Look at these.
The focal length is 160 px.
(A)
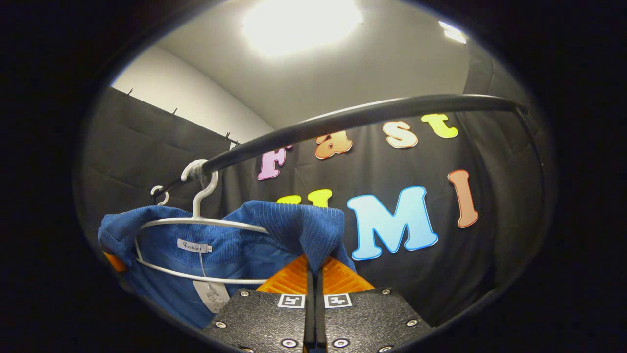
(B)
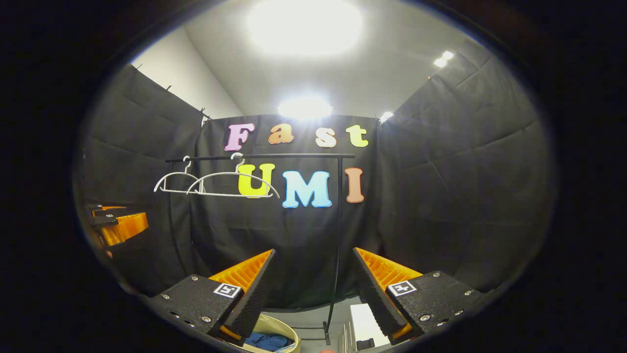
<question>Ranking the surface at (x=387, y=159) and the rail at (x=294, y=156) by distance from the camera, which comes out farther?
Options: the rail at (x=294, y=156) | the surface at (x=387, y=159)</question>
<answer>the surface at (x=387, y=159)</answer>
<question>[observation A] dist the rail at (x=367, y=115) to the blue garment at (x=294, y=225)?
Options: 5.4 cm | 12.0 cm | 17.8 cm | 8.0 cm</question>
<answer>12.0 cm</answer>
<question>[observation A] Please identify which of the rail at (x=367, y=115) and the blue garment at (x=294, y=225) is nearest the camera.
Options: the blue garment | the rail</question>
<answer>the rail</answer>
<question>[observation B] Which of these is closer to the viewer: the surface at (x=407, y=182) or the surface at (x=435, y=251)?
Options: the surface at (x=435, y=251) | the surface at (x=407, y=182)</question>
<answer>the surface at (x=435, y=251)</answer>
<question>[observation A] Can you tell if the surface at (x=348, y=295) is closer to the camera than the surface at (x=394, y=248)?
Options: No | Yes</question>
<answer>Yes</answer>
